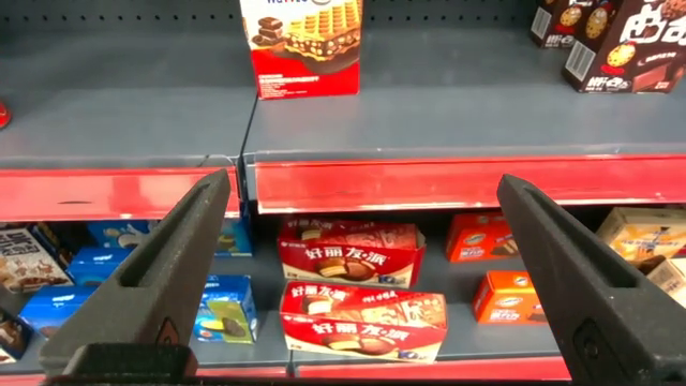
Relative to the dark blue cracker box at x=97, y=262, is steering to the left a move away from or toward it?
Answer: Toward.
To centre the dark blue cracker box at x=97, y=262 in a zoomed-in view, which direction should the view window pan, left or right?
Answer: Left.
